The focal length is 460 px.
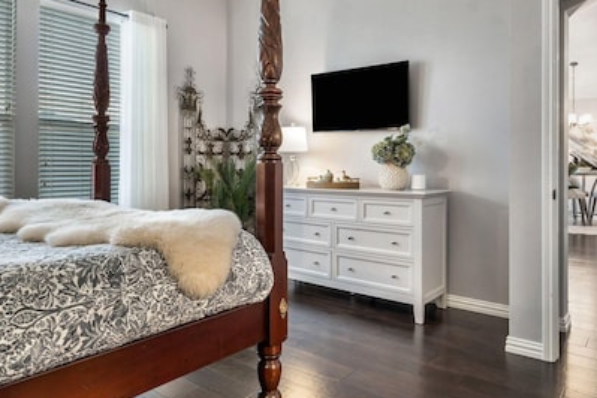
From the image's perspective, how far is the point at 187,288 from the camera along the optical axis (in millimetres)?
1519

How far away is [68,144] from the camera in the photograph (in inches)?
145

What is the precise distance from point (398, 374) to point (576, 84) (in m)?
8.26

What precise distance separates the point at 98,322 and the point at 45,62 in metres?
2.99

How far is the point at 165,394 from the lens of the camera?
6.83 ft

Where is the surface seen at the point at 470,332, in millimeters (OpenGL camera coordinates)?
(1078, -842, -2948)

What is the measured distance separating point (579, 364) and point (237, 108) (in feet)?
12.2

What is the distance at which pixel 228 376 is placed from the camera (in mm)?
2279

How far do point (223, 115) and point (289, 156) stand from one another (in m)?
1.02

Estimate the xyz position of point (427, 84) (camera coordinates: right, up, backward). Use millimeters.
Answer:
(989, 889, -3558)

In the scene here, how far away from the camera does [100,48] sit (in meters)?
2.90

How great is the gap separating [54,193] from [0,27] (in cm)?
128

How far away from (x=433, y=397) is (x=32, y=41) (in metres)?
3.62

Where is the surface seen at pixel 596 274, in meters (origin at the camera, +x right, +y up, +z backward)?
(2.84, -0.72, -4.52)

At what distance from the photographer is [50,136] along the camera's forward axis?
355 centimetres

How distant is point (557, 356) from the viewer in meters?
2.55

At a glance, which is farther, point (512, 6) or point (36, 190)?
point (36, 190)

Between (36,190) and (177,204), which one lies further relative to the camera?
(177,204)

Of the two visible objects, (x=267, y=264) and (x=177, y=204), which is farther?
(x=177, y=204)

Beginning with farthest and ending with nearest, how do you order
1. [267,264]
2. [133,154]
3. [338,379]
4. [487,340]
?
[133,154], [487,340], [338,379], [267,264]

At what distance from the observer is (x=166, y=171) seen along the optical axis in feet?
14.0

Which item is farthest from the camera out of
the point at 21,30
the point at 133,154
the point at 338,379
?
the point at 133,154

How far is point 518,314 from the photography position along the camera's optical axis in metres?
2.64
